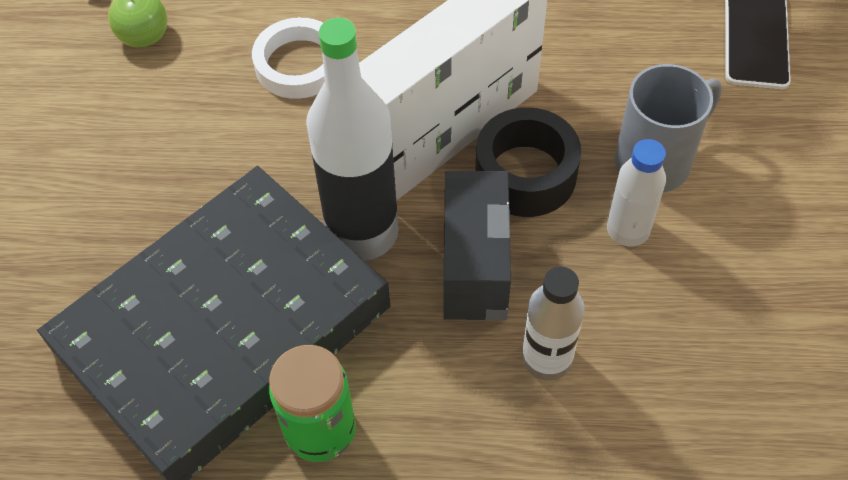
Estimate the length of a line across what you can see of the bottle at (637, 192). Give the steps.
Actual size ~ 4.3 cm
Edges: (616, 187), (660, 198)
Size in pixels = sqrt((660 - 616)**2 + (198 - 187)**2) = 45 px
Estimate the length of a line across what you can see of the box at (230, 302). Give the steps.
Actual size ~ 27.3 cm
Edges: (104, 411), (323, 224)
Size in pixels = sqrt((323 - 104)**2 + (411 - 224)**2) = 288 px
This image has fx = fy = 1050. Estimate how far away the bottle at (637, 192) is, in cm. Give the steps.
Distance from the camera = focal length * actual size / size in pixels = 1050 * 4.3 / 45 = 100.3 cm
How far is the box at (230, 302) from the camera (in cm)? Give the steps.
Distance from the camera = focal length * actual size / size in pixels = 1050 * 27.3 / 288 = 99.5 cm
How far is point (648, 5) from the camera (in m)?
1.274
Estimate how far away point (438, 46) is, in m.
1.025
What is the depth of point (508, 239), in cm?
100.8
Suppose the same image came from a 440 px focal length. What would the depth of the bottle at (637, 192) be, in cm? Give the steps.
Distance from the camera = focal length * actual size / size in pixels = 440 * 4.3 / 45 = 42.0 cm
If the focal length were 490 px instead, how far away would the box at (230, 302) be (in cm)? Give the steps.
Distance from the camera = focal length * actual size / size in pixels = 490 * 27.3 / 288 = 46.4 cm
